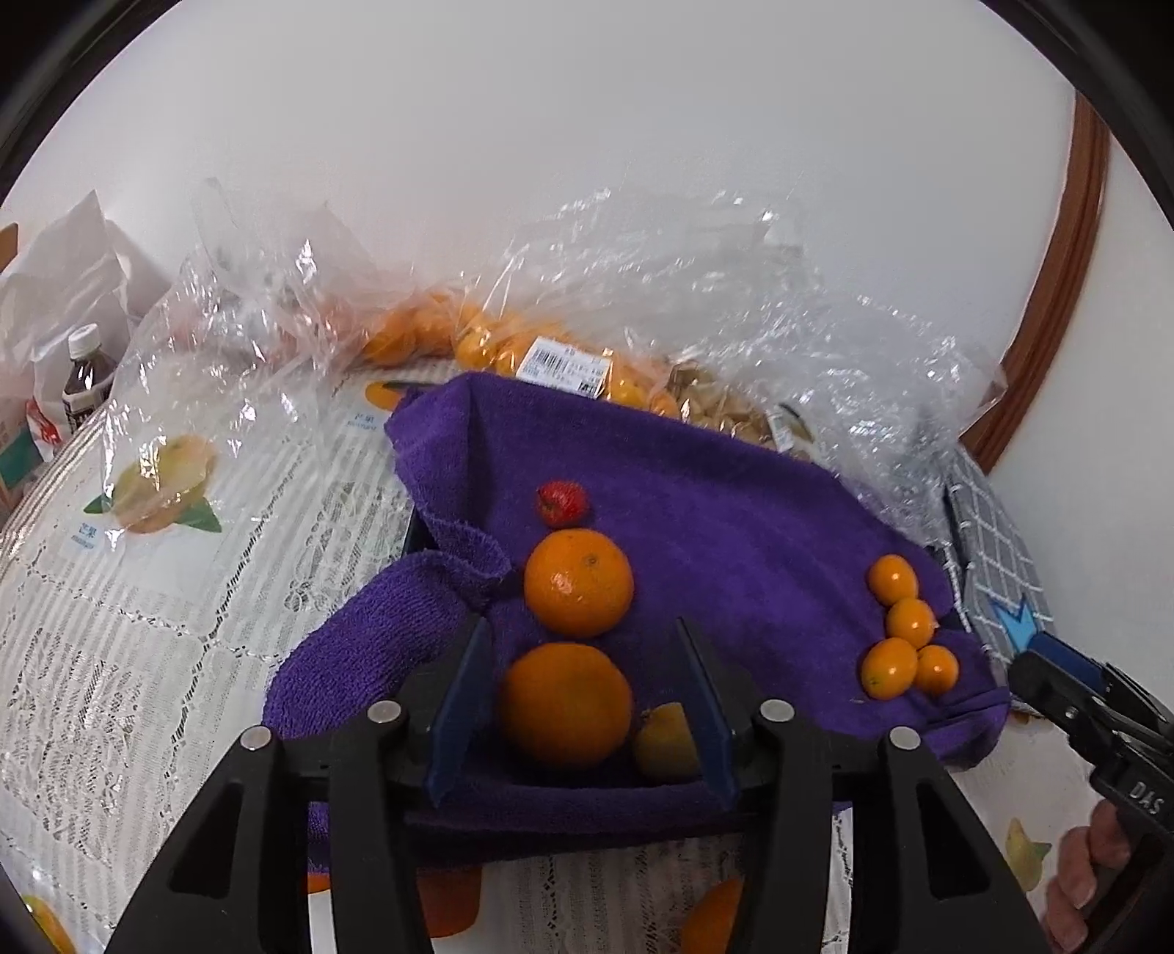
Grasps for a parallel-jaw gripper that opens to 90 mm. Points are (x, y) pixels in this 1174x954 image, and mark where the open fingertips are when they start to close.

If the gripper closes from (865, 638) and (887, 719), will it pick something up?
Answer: Yes

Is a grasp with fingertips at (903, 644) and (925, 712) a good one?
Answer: No

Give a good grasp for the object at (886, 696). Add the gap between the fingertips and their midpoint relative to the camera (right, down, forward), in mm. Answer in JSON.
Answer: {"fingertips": [[854, 639], [903, 715]], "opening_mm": 53, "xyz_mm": [159, 90, 189]}

